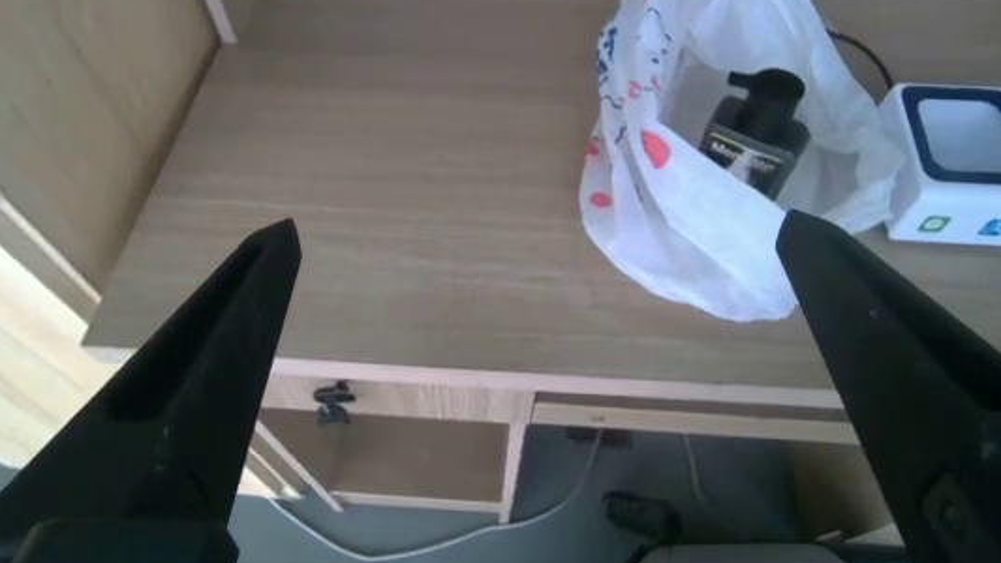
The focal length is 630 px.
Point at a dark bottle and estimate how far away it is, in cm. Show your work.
Position in the image: (755, 139)
Endpoints: (721, 102), (803, 147)
Apparent size = √((803 - 721)² + (147 - 102)²) = 94 px
Actual size ≈ 5.8 cm
Distance = focal length · actual size / apparent size = 630 · 5.8 / 94 = 38.9 cm
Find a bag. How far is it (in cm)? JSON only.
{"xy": [714, 17], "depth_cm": 54.0}
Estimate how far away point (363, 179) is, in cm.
49.1
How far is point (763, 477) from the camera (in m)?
1.03
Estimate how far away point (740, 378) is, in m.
0.40
